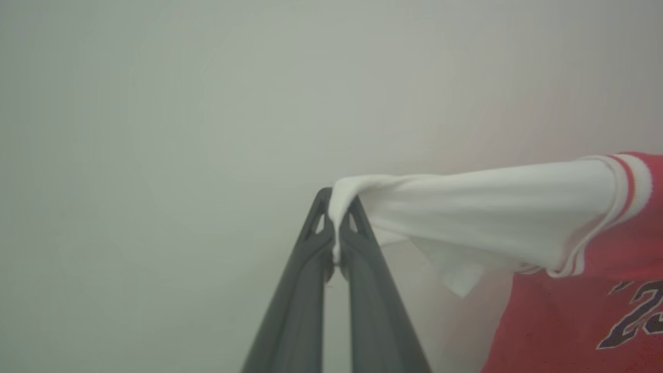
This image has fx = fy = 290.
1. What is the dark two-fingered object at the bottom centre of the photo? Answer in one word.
Gripper
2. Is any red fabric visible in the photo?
Yes, there is red fabric in the photo.
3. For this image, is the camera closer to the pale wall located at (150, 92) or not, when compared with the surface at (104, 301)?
yes
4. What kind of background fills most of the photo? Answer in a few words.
A plain, pale surface
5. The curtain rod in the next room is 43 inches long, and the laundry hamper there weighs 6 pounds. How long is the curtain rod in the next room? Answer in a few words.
43 inches
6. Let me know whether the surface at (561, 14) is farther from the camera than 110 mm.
yes
